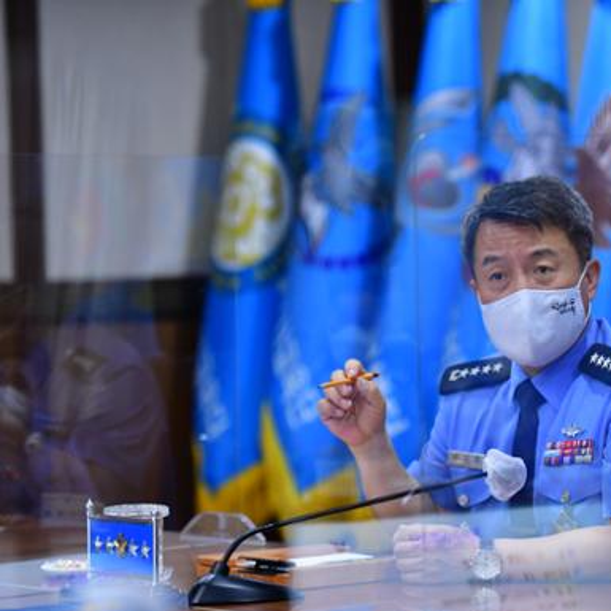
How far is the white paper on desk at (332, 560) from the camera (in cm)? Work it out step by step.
Edges: (292, 566), (372, 556)
True size ≈ 13.7 cm
Apparent size = √((372 − 292)² + (566 − 556)²) = 81 px
Focal length ≈ 3220 px
Depth = focal length × true size / apparent size = 3220 × 13.7 / 81 = 544.6 cm
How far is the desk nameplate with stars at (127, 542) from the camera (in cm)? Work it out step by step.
Edges: (86, 543), (162, 543)
True size ≈ 12.8 cm
Apparent size = 162 − 86 = 76 px
Depth = focal length × true size / apparent size = 3220 × 12.8 / 76 = 542.3 cm
